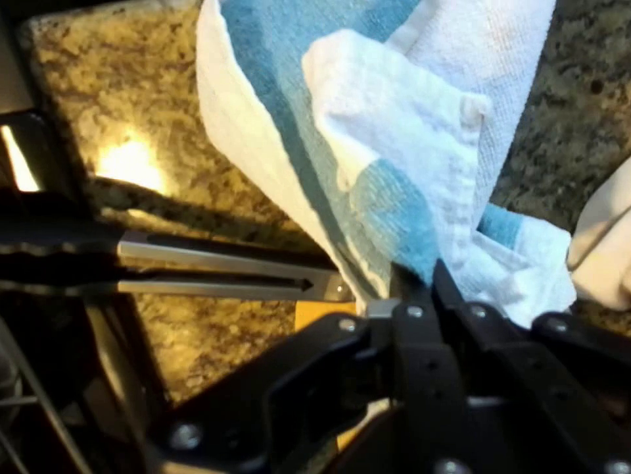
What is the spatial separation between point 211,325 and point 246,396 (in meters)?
0.227

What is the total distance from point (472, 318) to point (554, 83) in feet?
0.570

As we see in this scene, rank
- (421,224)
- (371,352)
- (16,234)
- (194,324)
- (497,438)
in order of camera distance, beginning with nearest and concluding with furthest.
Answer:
(497,438) < (371,352) < (421,224) < (16,234) < (194,324)

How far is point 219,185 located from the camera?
272 mm

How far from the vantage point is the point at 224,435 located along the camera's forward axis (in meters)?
0.086

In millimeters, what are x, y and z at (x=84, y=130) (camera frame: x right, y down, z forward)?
(-124, -57, 262)

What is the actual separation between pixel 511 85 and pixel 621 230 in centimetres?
13.7

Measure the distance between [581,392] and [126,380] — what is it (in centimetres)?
30.6

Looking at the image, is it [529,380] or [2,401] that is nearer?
[529,380]

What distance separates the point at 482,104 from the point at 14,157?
0.768ft

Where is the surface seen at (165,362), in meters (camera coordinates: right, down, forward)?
(-0.102, 0.085, 0.330)

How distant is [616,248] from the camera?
0.258m

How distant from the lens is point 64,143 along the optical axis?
0.266m

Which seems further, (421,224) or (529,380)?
(421,224)

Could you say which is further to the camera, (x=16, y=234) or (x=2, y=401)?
(x=2, y=401)

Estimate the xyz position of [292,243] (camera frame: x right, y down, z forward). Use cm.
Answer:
(-1.4, 0.4, 28.7)

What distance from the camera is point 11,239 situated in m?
0.240

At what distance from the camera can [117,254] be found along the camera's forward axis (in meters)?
0.255

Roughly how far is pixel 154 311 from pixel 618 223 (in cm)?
27.7

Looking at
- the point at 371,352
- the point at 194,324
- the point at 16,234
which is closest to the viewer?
the point at 371,352

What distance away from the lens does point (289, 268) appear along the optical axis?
0.260 meters

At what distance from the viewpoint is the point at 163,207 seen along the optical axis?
280 mm

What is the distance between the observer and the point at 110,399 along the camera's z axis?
33.8 centimetres
